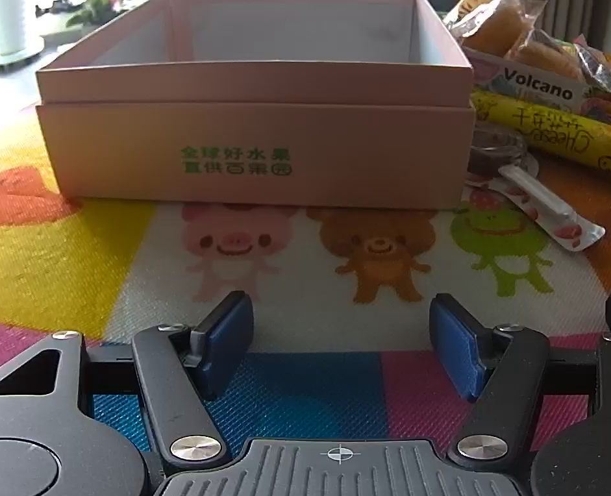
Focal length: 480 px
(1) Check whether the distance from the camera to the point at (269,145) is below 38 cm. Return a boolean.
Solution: True
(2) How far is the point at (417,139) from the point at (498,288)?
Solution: 7.0 cm.
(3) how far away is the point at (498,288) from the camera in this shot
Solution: 17.7 cm.
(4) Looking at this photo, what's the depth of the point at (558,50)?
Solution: 27.8 cm.
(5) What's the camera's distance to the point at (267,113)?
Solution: 18.8 cm.
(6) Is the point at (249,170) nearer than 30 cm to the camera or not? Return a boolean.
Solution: True
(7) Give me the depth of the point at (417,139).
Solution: 19.6 cm.
